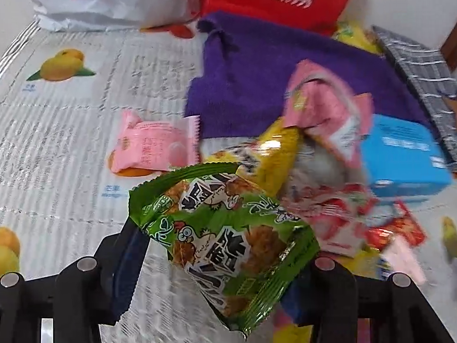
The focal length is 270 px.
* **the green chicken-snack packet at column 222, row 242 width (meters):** 0.04
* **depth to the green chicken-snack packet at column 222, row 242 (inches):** 3
